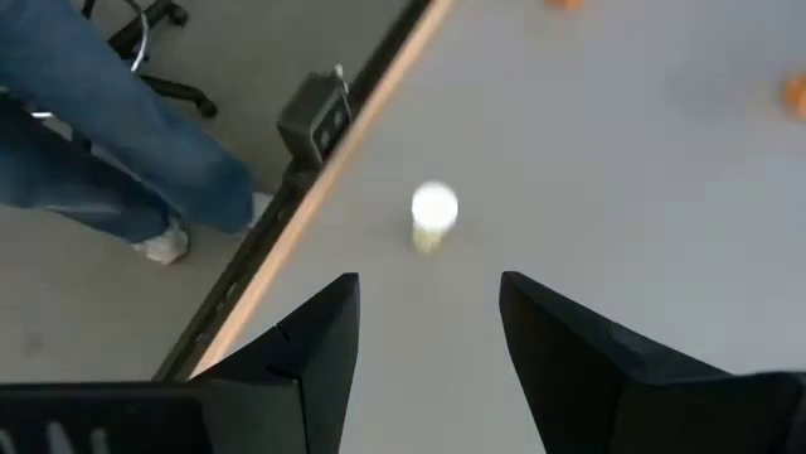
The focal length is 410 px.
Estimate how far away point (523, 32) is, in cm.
35.4
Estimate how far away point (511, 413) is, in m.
0.254
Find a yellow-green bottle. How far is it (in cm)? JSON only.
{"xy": [435, 215], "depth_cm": 23.5}
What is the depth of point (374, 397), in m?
0.256
